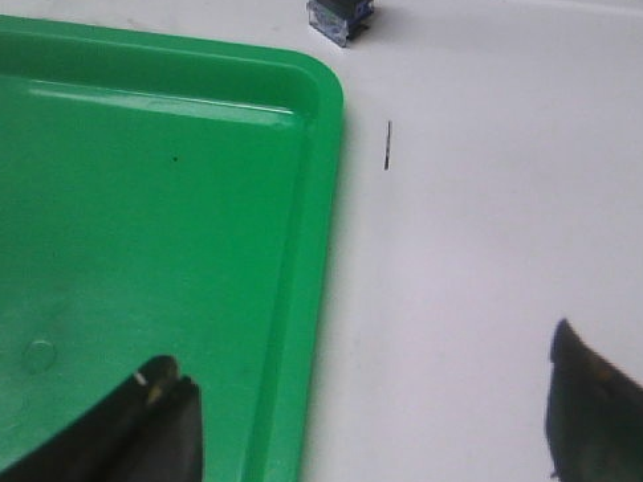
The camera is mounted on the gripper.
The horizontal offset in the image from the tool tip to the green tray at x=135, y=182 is 13 cm left.
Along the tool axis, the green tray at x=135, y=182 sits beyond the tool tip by 26 cm.
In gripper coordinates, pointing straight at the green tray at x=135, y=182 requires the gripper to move down.
